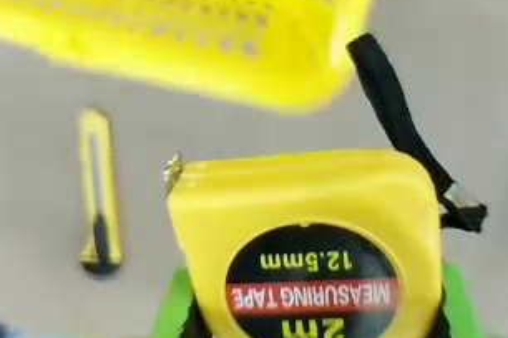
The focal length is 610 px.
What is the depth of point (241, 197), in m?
0.114
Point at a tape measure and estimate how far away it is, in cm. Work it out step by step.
Pixel: (314, 247)
Opposite edges: (192, 277), (439, 258)
Span in pixels = √((439 − 192)² + (277 − 258)²) = 248 px
Actual span ≈ 5.0 cm
Distance from the camera = focal length × actual span / span in pixels = 610 × 5.0 / 248 = 12.3 cm
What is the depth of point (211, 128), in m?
0.443
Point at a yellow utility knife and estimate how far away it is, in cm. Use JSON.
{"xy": [100, 255], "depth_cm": 46.9}
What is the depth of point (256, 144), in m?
0.445
